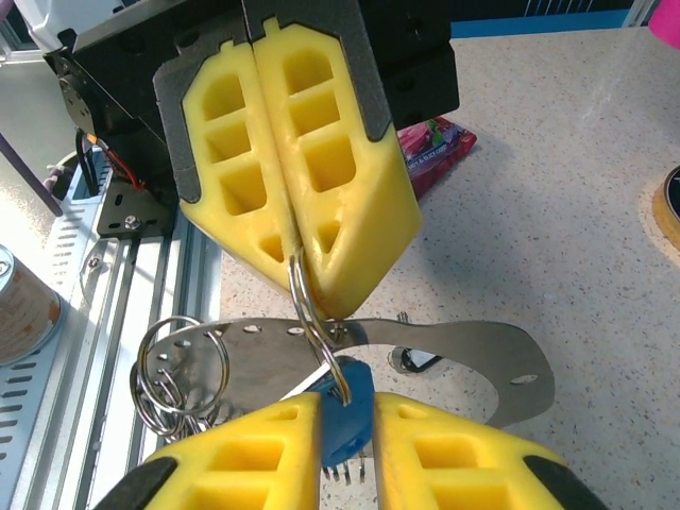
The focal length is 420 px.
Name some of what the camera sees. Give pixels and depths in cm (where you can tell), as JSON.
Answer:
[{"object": "steel plate", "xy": [468, 345]}, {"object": "ring", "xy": [310, 319]}, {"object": "blue key", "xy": [345, 427], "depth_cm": 10.3}]

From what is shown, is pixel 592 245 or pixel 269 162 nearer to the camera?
pixel 269 162

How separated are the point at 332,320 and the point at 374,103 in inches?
1.84

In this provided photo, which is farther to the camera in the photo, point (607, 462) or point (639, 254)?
point (639, 254)

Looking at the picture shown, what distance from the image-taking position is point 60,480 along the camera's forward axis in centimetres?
27.2

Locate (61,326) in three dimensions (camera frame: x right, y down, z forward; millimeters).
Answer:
(-231, 55, 339)

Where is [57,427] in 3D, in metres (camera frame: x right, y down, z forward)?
(-0.201, 0.120, 0.292)

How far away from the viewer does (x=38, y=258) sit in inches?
15.07

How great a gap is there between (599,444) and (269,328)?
286 millimetres

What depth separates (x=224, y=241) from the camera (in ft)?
0.295

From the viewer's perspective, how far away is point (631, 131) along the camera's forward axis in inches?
19.44

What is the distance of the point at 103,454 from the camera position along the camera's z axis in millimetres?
281

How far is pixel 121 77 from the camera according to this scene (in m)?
0.116

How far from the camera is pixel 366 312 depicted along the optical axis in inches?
13.71

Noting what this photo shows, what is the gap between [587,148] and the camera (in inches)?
18.70

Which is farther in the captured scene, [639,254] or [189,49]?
[639,254]

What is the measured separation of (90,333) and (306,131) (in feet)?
1.062

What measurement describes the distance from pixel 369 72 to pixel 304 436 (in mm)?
73
